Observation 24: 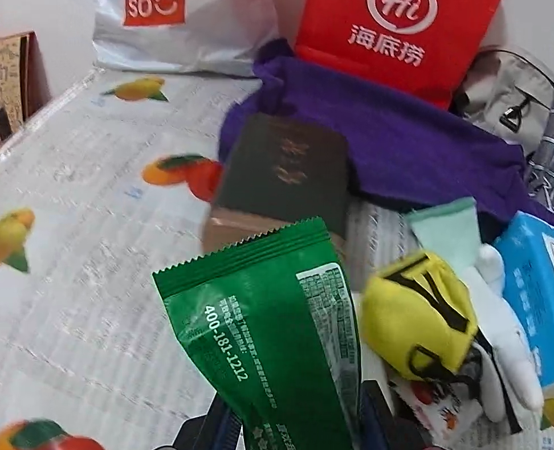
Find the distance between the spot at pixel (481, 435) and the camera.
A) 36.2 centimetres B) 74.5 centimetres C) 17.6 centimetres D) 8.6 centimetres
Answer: C)
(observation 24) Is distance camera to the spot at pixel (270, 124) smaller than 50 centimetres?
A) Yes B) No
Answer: A)
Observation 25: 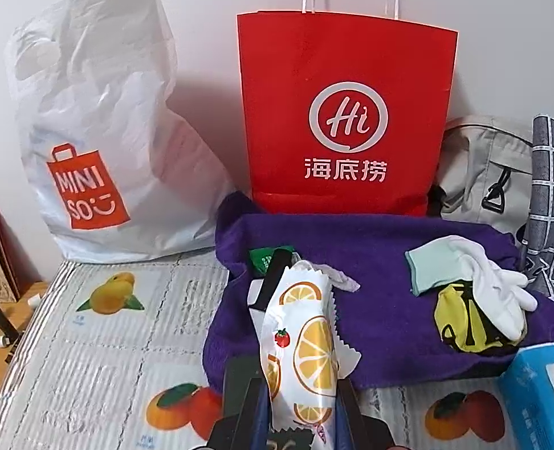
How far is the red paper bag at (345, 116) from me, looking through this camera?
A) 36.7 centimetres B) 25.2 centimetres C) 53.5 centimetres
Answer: A)
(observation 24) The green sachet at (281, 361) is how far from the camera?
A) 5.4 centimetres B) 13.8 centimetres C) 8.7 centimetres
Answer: C)
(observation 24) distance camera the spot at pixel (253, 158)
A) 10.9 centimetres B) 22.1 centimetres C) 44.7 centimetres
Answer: B)
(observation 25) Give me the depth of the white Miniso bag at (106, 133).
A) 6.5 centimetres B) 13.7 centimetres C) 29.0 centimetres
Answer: C)
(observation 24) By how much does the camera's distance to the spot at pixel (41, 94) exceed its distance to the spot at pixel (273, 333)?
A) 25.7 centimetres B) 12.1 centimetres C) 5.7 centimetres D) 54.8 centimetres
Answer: D)
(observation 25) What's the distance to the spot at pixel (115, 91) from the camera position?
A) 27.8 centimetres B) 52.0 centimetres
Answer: A)
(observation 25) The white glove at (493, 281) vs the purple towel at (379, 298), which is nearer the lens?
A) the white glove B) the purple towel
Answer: A)
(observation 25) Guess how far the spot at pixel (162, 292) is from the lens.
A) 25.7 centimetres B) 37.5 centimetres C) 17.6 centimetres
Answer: B)
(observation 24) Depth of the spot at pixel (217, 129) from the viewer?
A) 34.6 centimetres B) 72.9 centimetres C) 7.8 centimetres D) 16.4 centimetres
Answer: A)
